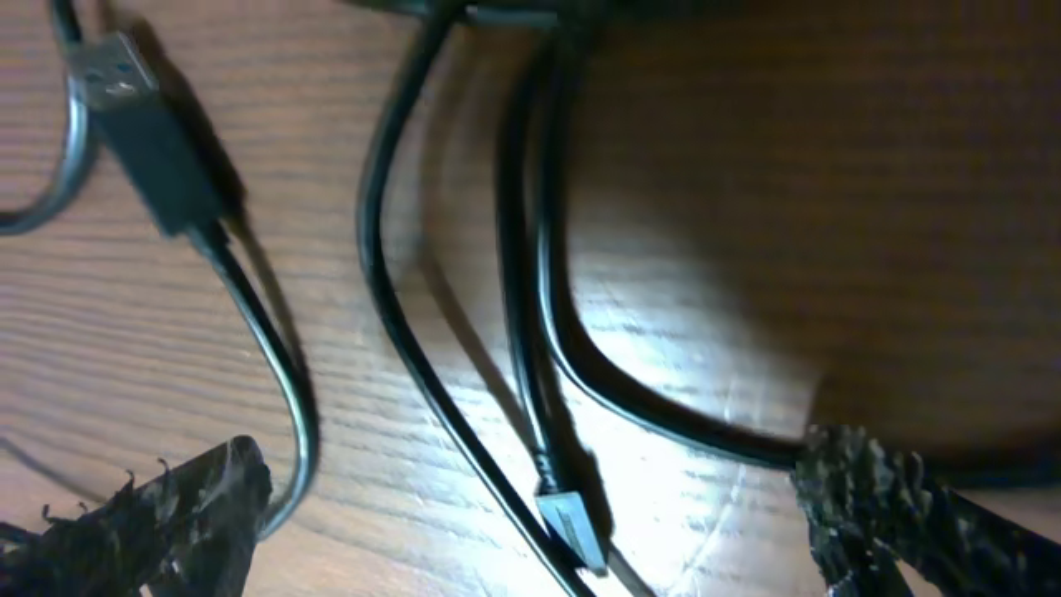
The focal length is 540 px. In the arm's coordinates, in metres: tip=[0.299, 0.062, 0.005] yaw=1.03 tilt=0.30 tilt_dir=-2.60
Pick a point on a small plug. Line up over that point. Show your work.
Small plug: pixel (569, 523)
Going straight down, the gripper lands at: (545, 445)
Error right in the picture: about 0.005 m
Error up in the picture: about -0.017 m
Picture right, in the arm's axes = (cos(yaw), sin(yaw)) = (cos(1.03), sin(1.03)) = (0.515, 0.857)
Picture up, in the arm's axes = (-sin(yaw), cos(yaw)) = (-0.857, 0.515)
Move = error right * picture right + error up * picture up = 0.005 * (0.515, 0.857) + (-0.017) * (-0.857, 0.515) = (0.017, -0.004) m
Goal = tip + move = (0.299, 0.062) + (0.017, -0.004) = (0.316, 0.058) m
Length of the move = sqrt(0.017^2 + (-0.004)^2) = 0.017 m
Lined up before moving (within 0.02 m)? 0.017 < 0.02, so yes
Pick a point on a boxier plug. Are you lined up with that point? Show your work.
Boxier plug: pixel (153, 123)
Going straight down, the gripper lands at: (545, 445)
Error right in the picture: about -0.081 m
Error up in the picture: about 0.063 m
Picture right, in the arm's axes = (cos(yaw), sin(yaw)) = (cos(1.03), sin(1.03)) = (0.515, 0.857)
Picture up, in the arm's axes = (-sin(yaw), cos(yaw)) = (-0.857, 0.515)
Move = error right * picture right + error up * picture up = -0.081 * (0.515, 0.857) + 0.063 * (-0.857, 0.515) = (-0.096, -0.037) m
Goal = tip + move = (0.299, 0.062) + (-0.096, -0.037) = (0.203, 0.025) m
Length of the move = sqrt((-0.096)^2 + (-0.037)^2) = 0.103 m
Lined up (within 0.02 m)? 0.103 >= 0.02, so no
